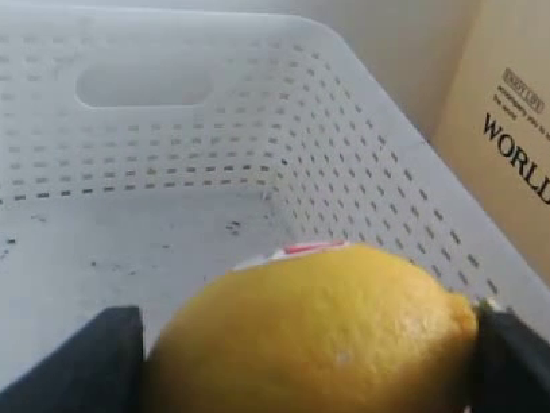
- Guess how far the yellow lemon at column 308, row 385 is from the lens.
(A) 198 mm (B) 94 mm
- B
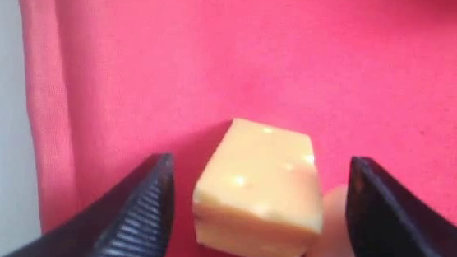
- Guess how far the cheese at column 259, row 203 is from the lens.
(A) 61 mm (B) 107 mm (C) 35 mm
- B
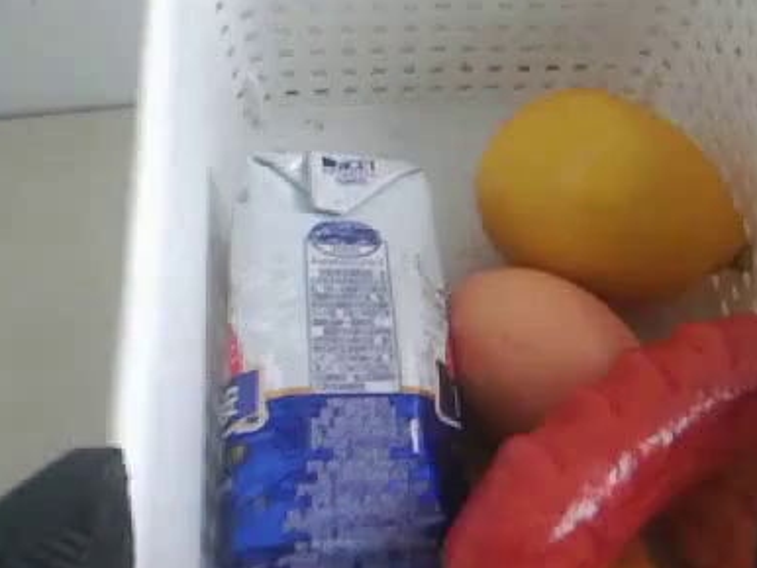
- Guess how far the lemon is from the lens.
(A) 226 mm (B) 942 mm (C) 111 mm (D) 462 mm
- A
